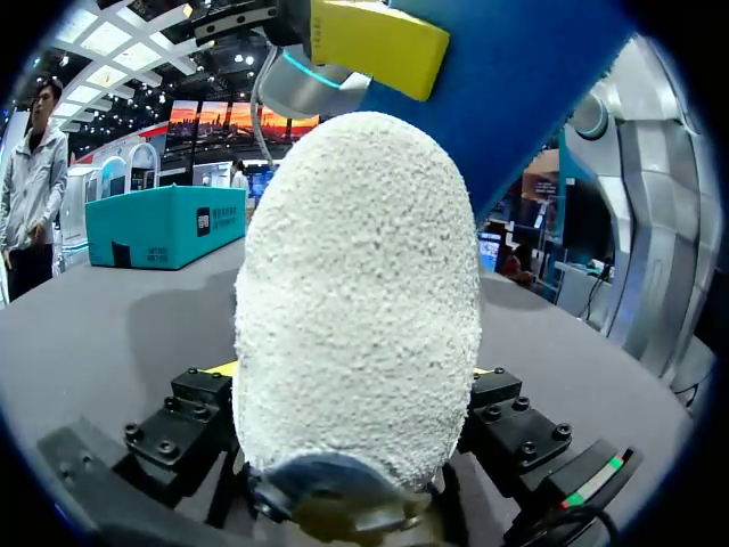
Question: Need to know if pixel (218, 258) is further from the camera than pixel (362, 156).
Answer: yep

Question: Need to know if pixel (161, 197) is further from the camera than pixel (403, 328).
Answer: yep

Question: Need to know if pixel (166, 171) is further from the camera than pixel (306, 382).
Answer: yep

